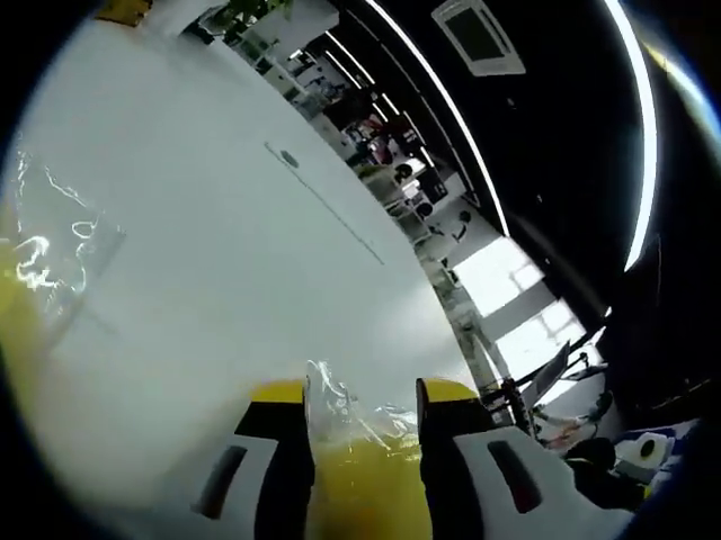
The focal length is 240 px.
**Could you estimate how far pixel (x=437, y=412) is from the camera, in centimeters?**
7.2 centimeters

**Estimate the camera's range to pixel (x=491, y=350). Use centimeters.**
409.0 centimeters

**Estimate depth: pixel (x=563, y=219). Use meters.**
2.739 meters

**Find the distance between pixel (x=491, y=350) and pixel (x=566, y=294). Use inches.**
79.0 inches

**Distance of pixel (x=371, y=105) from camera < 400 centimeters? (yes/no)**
yes

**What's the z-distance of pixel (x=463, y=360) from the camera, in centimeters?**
63.2 centimeters

